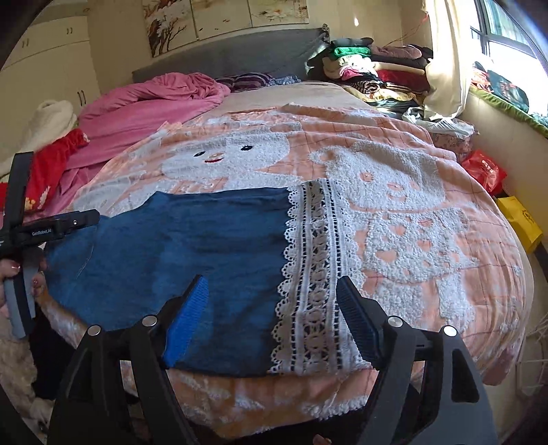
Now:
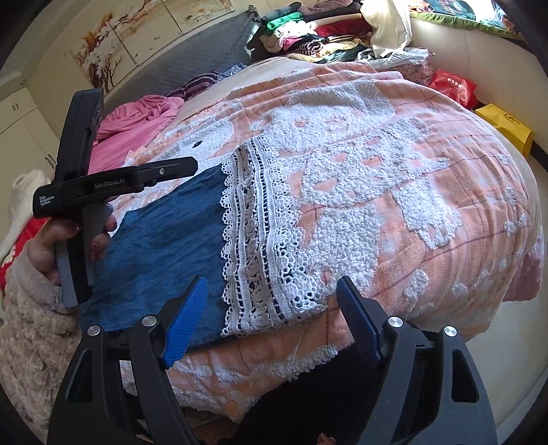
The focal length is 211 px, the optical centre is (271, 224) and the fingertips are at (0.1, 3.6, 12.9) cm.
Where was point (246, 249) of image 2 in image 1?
[310, 294]
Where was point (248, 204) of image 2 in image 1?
[318, 250]
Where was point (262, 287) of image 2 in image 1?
[320, 334]
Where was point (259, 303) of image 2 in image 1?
[314, 349]
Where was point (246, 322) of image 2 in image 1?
[301, 366]
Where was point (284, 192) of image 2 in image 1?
[357, 252]
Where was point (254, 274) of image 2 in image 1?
[314, 320]
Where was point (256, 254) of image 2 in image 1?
[324, 304]
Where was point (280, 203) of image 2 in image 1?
[353, 263]
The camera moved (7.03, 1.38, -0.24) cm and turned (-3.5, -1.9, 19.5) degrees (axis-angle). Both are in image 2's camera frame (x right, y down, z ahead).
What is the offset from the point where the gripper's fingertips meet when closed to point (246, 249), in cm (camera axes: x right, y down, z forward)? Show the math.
In image 1: (310, 294)
Lens distortion: small
Corrected for the turn = (310, 294) rotated by (3.5, 1.9, -19.5) degrees = (335, 263)
Shift in x = 335 - 246 = 89 px
Pixels from centre = 335 - 271 = 64 px
Depth = (focal length * move right - pixels from centre * move ahead) / shift = (211 * 7.03 - 64 * (-0.24)) / 89 = (1483.33 - (-15.36)) / 89 = 1498.69 / 89 = 16.8 cm
Right of the camera = (x - centre x) * depth / focal length = (246 - 271) * 16.8 / 211 = -2.0 cm
Down from the camera = (y - centre y) * depth / focal length = (249 - 224) * 16.8 / 211 = 2.0 cm
From the fingertips = (right, down, depth) - fingertips = (-2.0, 2.0, 16.8) - (0.1, 3.6, 12.9) = (-2.1, -1.6, 3.9) cm
Between the fingers? no
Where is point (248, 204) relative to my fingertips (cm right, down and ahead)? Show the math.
In image 1: (318, 250)
Lens distortion: small
Corrected for the turn = (318, 250) rotated by (3.5, 1.9, -19.5) degrees = (329, 219)
Shift in x = 329 - 248 = 81 px
Pixels from centre = 329 - 271 = 58 px
Depth = (focal length * move right - pixels from centre * move ahead) / shift = (211 * 7.03 - 58 * (-0.24)) / 81 = (1483.33 - (-13.92)) / 81 = 1497.25 / 81 = 18.5 cm
Right of the camera = (x - centre x) * depth / focal length = (248 - 271) * 18.5 / 211 = -2.0 cm
Down from the camera = (y - centre y) * depth / focal length = (204 - 224) * 18.5 / 211 = -1.8 cm
From the fingertips = (right, down, depth) - fingertips = (-2.0, -1.8, 18.5) - (0.1, 3.6, 12.9) = (-2.1, -5.4, 5.6) cm
Between the fingers? no
